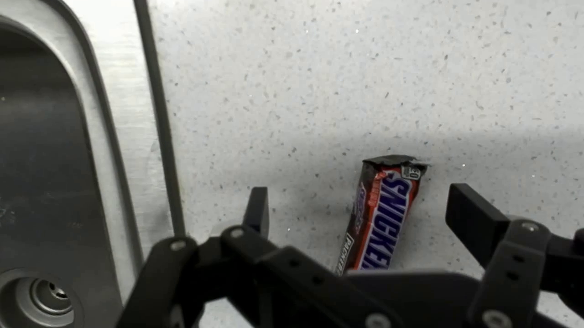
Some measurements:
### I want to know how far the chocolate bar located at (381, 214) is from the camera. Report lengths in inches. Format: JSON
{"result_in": 7.5}

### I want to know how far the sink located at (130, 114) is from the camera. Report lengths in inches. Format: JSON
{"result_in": 7.6}

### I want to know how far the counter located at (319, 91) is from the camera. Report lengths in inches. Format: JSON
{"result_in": 7.8}

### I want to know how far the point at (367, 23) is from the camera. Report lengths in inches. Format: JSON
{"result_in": 7.4}

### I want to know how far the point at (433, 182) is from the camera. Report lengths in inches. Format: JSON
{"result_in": 8.4}

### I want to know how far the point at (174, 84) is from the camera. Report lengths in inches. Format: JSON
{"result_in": 7.6}

